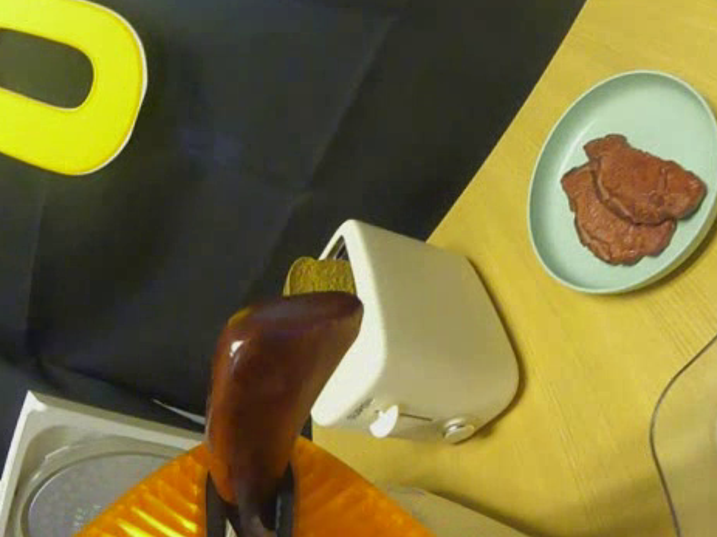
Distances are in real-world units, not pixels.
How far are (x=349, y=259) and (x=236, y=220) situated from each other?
30.8 cm

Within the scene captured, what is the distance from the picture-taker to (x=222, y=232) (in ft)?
2.449

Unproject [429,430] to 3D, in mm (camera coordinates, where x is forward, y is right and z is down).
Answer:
(444, 73, 172)

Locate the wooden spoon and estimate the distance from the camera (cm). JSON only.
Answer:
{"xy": [262, 386], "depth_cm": 9.0}

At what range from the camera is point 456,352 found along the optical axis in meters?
0.413

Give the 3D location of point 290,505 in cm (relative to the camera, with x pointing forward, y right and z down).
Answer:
(10.1, -1.2, 6.1)

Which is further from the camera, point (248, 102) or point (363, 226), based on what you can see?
point (248, 102)

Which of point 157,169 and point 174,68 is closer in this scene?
point 174,68

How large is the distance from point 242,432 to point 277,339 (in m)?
0.028

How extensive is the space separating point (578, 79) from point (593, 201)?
193 millimetres

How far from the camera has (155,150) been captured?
0.640 metres

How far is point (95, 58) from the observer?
529mm

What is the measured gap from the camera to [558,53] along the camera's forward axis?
1.778ft

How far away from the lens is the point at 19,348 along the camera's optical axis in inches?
35.98

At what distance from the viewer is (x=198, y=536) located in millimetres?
87

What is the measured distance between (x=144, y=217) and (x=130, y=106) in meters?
0.209

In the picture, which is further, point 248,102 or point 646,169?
point 248,102

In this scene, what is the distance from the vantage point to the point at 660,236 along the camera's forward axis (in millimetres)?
346
